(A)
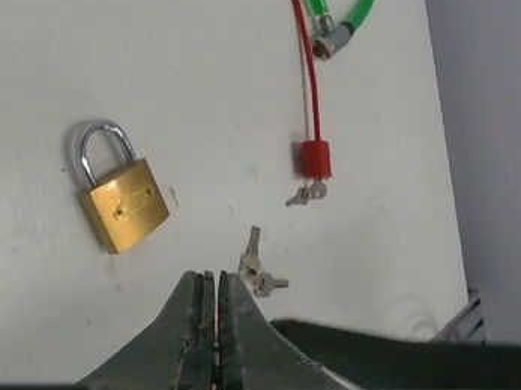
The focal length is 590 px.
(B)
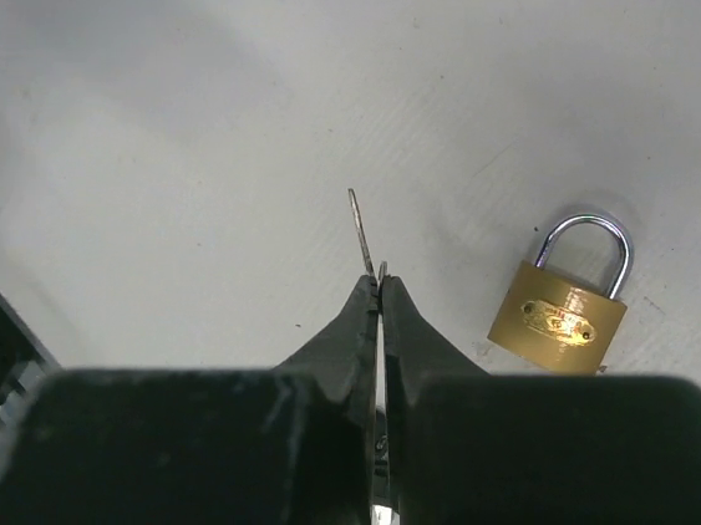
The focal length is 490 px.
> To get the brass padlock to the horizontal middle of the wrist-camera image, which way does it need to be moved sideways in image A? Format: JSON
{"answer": "right"}
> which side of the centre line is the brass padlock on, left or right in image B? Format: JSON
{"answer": "right"}
